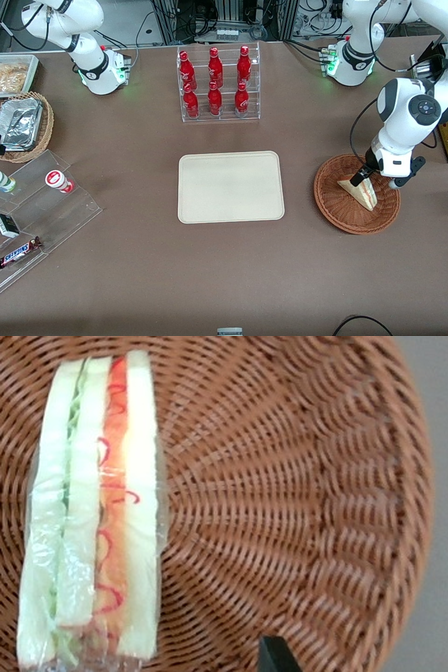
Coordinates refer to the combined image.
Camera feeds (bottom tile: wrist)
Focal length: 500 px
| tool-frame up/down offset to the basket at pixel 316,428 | 65 mm up. |
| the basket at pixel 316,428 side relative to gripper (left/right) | Right. |
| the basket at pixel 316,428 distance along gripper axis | 118 mm. |
